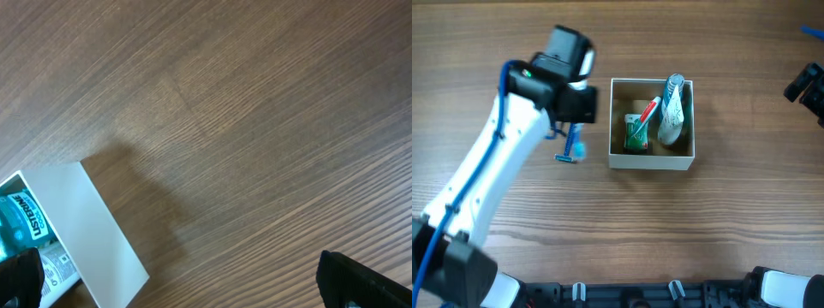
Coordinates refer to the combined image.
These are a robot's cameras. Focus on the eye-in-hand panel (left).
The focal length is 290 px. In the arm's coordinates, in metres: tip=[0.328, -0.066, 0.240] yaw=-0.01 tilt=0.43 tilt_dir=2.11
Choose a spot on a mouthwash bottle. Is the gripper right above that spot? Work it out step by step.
Mouthwash bottle: pixel (0, 224)
Going straight down, the gripper lands at: (237, 174)
Offset right in the image ≈ -0.215 m
Offset up in the image ≈ -0.042 m
Image right, in the arm's axes = (cos(yaw), sin(yaw)) = (cos(-0.01), sin(-0.01)) = (1.000, -0.010)
Image up, in the arm's axes = (-sin(yaw), cos(yaw)) = (0.010, 1.000)
Move = offset right × image right + offset up × image up = -0.215 × (1.000, -0.010) + (-0.042) × (0.010, 1.000) = (-0.215, -0.040) m
Goal = tip + move = (0.328, -0.066) + (-0.215, -0.040) = (0.113, -0.106) m
Length of the move = √((-0.215)² + (-0.040)²) = 0.219 m
Lined up (within 0.02 m)? 0.219 ≥ 0.02, so no
